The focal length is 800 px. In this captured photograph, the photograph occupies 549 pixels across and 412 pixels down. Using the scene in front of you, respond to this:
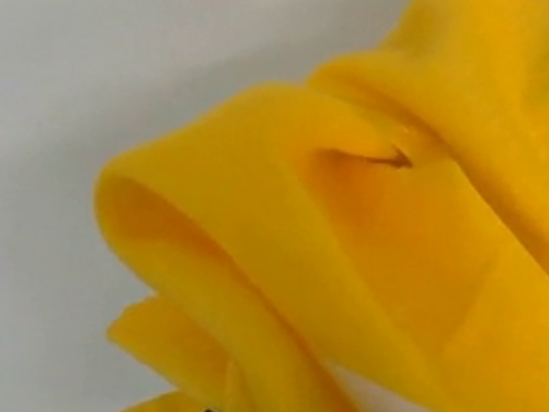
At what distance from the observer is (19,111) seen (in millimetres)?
295

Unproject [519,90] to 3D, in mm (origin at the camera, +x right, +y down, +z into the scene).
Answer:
(66, -30, 215)

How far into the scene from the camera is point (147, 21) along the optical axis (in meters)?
0.272

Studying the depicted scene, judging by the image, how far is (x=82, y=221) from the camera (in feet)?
0.980

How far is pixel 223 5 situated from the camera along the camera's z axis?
0.863 ft

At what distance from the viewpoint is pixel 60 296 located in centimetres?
31.1

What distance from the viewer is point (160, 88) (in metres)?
0.277

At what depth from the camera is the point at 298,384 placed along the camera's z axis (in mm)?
127

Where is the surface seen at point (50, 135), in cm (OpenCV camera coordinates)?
(-8.0, -2.5, 29.4)

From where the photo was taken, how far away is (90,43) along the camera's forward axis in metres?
0.280

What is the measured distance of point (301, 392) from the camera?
4.84 inches

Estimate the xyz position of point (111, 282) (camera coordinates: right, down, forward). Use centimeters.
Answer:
(-6.1, 2.9, 30.2)
